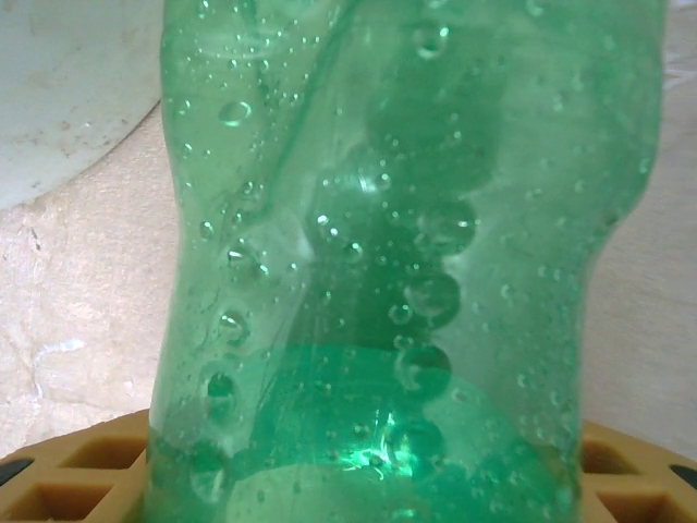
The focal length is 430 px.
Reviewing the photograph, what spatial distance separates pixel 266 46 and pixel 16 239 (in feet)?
0.30

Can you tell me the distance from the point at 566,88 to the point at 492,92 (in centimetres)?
1.4

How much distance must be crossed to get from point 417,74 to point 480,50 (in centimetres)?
1.3

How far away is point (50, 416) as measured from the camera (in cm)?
12.5

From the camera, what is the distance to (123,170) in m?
0.11

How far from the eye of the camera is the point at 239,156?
0.290 feet

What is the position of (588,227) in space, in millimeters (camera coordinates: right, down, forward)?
(49, -6, 86)

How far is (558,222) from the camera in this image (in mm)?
85

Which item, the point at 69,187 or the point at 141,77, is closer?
the point at 141,77

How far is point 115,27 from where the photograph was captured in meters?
0.08

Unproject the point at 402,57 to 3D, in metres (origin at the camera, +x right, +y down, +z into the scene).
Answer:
(0.011, -0.038, 0.080)

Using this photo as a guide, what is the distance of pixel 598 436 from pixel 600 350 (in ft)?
0.07

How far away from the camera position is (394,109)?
3.14 inches

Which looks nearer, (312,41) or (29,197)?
(312,41)

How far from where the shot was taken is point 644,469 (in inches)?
2.48

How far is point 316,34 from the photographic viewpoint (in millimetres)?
86

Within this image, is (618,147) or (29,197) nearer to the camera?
(618,147)

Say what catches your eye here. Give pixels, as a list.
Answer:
- green bottle (403, 272)
